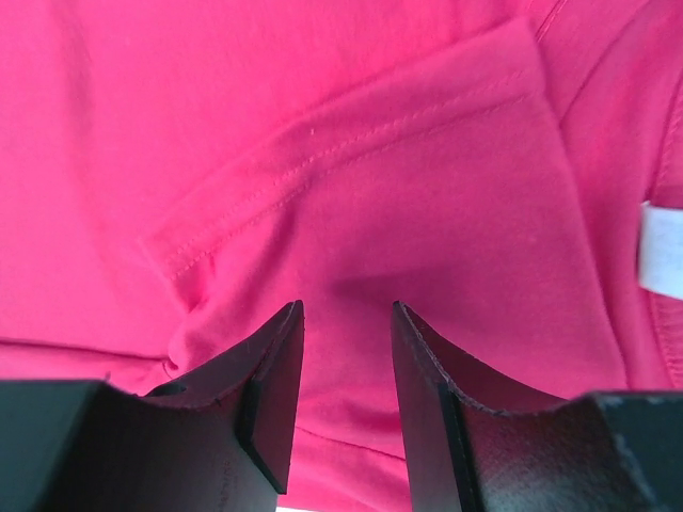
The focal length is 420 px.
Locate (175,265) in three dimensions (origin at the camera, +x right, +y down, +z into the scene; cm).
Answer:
(-7.5, 0.1, 18.0)

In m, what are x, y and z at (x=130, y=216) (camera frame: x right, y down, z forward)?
(-0.093, -0.020, 0.177)

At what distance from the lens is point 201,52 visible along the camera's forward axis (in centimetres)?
14.3

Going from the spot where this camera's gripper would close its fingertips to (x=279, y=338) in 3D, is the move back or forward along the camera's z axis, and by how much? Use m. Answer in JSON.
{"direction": "back", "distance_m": 0.044}

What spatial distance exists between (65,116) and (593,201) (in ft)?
0.648

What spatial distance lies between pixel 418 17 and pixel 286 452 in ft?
0.423

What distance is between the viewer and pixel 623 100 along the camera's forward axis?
0.384 feet

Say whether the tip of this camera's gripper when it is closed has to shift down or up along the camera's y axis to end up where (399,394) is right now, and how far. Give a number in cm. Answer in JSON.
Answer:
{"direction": "down", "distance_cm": 2.3}

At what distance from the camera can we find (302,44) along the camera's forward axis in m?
0.134

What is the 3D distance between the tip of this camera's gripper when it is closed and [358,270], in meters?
0.018

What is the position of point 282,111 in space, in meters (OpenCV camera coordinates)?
(-0.023, -0.052, 0.143)

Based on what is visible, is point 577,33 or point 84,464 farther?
point 577,33

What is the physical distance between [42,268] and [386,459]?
18.9cm

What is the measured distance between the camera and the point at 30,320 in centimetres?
22.1

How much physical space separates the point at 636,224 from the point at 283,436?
12.1cm

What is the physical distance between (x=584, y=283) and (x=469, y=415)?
10.2 cm

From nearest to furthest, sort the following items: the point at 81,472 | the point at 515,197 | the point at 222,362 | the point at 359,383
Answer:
the point at 81,472 → the point at 222,362 → the point at 515,197 → the point at 359,383

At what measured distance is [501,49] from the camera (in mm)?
120

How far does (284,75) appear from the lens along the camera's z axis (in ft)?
0.455

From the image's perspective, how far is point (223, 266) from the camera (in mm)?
174

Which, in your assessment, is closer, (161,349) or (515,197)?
(515,197)

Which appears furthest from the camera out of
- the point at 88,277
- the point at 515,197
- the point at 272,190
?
the point at 88,277

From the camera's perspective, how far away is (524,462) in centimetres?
4.6

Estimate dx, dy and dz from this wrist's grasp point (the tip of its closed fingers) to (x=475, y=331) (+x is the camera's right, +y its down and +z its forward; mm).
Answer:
(48, 8, 6)

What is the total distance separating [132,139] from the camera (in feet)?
0.534

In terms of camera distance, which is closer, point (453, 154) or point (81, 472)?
point (81, 472)

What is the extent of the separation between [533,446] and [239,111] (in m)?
0.139
